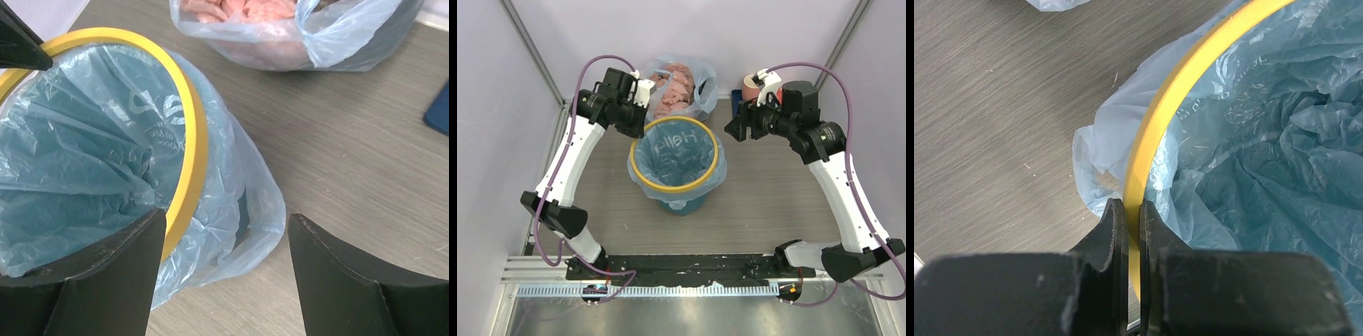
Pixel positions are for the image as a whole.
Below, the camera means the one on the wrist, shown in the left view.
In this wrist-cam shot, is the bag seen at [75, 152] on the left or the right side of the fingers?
left
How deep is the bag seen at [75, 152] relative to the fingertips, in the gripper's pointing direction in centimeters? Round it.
18
